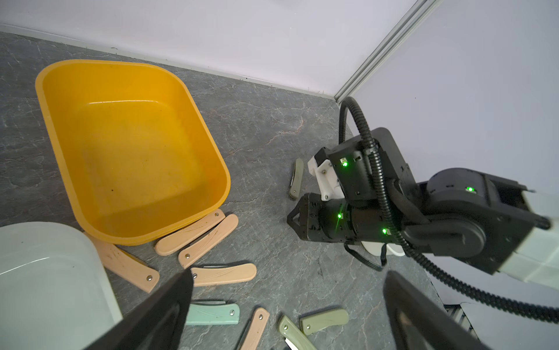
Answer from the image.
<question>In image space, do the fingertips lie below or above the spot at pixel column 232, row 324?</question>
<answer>Above.</answer>
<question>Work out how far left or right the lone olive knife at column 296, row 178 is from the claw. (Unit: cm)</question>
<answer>Right 3.4 cm.</answer>
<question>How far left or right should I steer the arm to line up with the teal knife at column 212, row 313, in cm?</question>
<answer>Left 9.0 cm.</answer>
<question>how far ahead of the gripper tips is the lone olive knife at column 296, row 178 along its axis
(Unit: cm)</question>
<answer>33.2 cm.</answer>
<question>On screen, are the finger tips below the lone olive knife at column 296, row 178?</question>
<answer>Yes.</answer>
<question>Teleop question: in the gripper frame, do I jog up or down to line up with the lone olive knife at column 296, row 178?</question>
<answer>Down.</answer>
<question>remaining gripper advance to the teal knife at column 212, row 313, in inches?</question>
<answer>3.4 in.</answer>
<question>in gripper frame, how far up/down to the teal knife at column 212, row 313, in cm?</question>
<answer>Down 17.8 cm.</answer>
